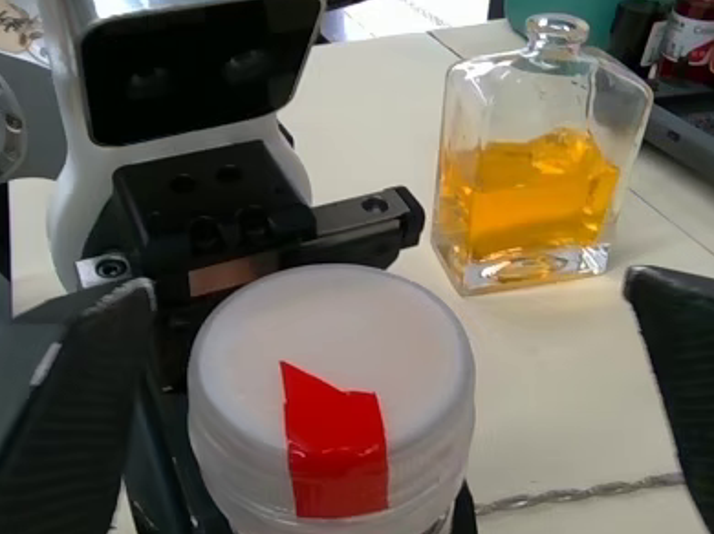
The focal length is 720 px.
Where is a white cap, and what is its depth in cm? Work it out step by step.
Location: (365, 330)
Edge pixels: (189, 412), (473, 412)
Size in the image = 473 - 189 = 284 px
True size ≈ 3.8 cm
Depth = focal length * true size / size in the image = 720 * 3.8 / 284 = 9.6 cm
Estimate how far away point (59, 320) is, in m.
0.076
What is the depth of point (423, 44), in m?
0.675
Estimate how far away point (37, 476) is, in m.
0.065
